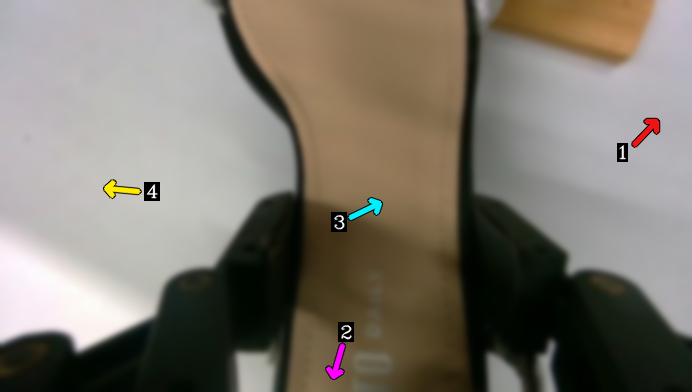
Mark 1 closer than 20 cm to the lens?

yes

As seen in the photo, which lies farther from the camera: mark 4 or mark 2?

mark 4

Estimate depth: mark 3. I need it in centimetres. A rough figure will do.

~9 cm

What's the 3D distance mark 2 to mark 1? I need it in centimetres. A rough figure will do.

~15 cm

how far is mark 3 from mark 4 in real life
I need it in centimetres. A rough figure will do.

~16 cm

